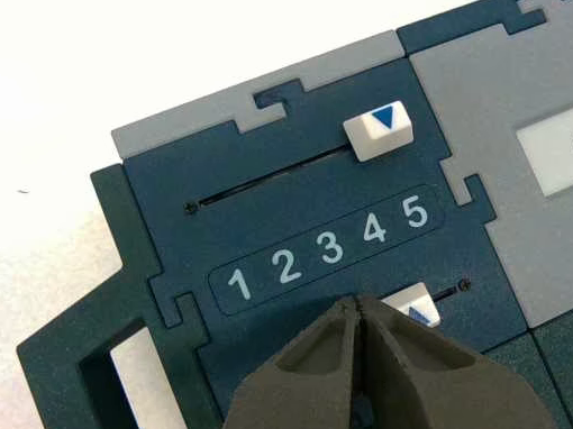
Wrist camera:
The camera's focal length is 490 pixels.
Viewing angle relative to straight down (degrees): 9
